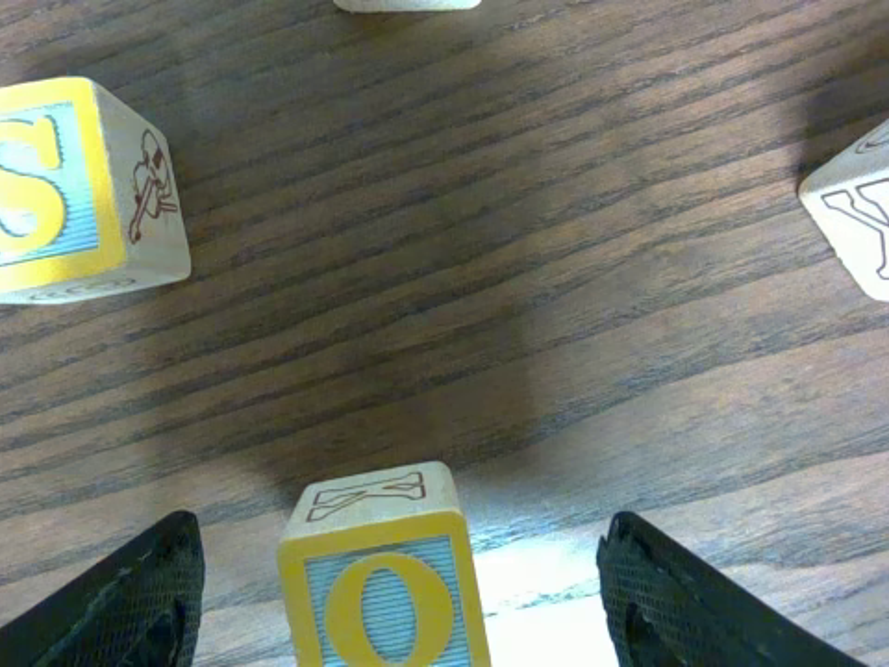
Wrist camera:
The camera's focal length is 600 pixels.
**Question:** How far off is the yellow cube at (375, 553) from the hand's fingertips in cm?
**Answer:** around 0.5 cm

